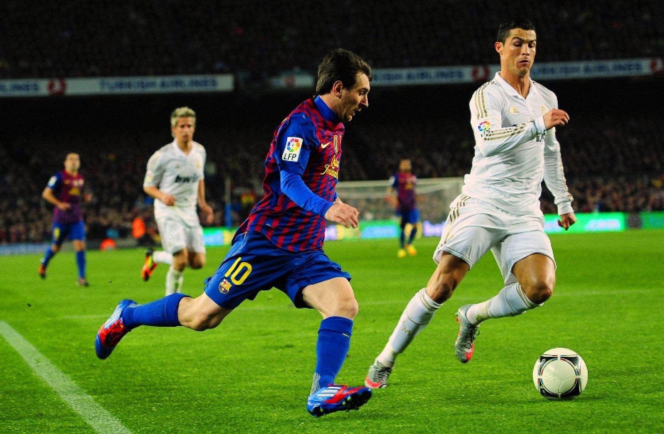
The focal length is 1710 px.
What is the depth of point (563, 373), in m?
8.859
